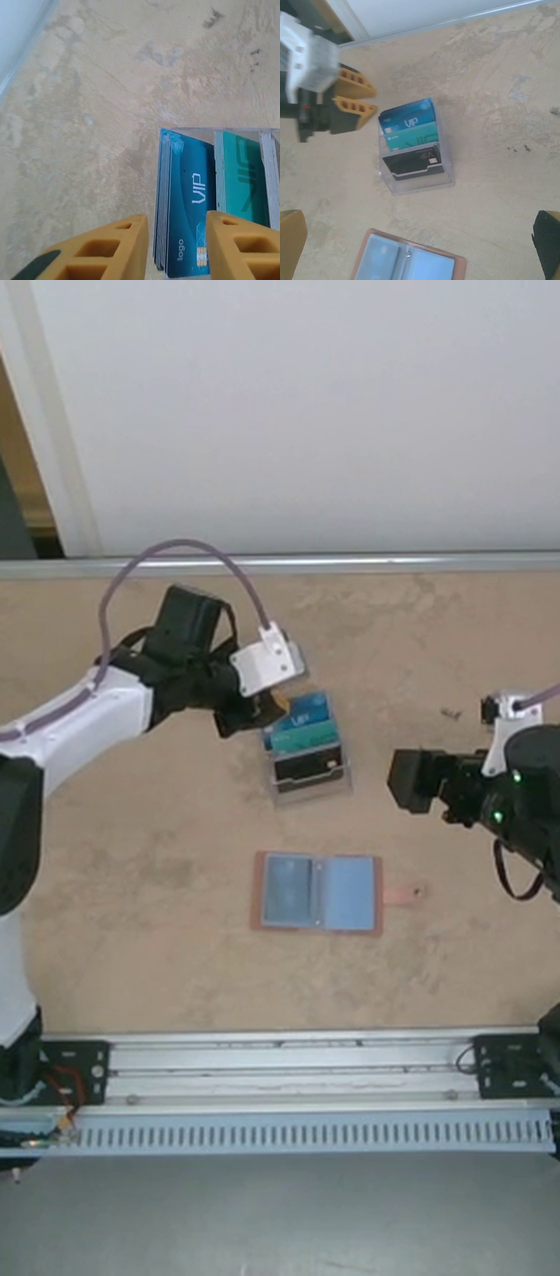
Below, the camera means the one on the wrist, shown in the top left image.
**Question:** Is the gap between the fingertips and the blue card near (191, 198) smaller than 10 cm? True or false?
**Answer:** true

